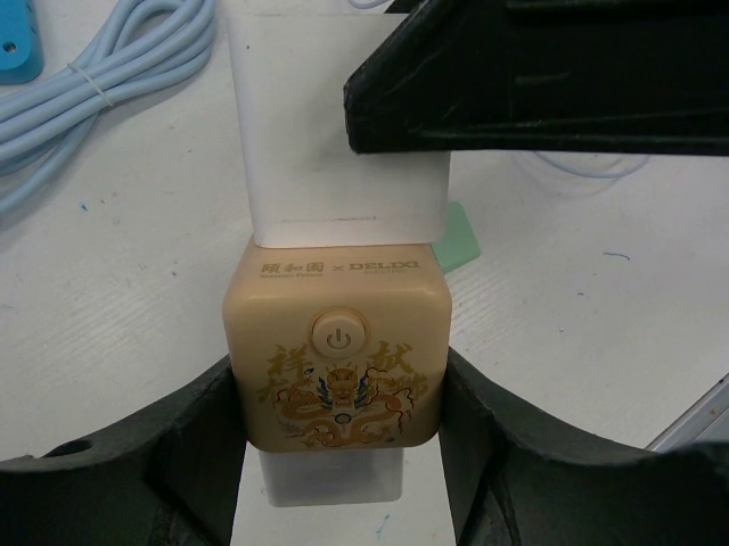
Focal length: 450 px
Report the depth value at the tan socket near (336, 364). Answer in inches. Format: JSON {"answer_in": 4.3}
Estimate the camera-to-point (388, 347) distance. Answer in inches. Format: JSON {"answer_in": 4.2}
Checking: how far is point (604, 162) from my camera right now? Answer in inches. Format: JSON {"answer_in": 13.5}
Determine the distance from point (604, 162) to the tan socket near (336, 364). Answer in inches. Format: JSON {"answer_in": 12.6}
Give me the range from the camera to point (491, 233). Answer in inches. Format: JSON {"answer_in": 12.4}
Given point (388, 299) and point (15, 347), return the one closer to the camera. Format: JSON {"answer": "point (388, 299)"}
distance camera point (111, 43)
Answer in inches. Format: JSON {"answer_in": 9.7}
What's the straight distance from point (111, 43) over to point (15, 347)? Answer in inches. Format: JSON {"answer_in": 7.0}
